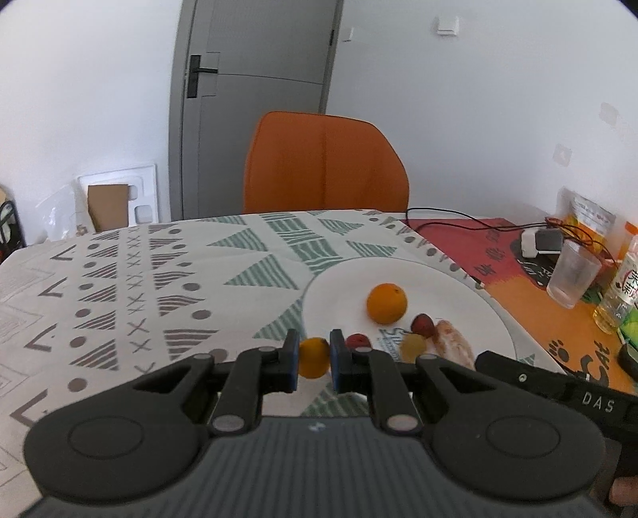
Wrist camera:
distance camera to the yellowish fruit at (412, 346) (cm):
23.3
camera-nearest of the larger orange at (386, 303) and the orange mat at (530, 314):
larger orange
range to the orange chair at (325, 163) (cm):
76.9
Euclidean the grey door at (255, 99)–the spot at (85, 226) (cm):
111.0
the small orange at (314, 357) observed depth (cm):
13.1
Euclidean distance the white plate at (343, 287) to the orange mat at (530, 314) (cm):
30.5
the patterned tablecloth at (159, 271) distance from lens (cm):
30.9
the yellowish fruit at (412, 346) → the larger orange at (386, 303) length (cm):
5.3
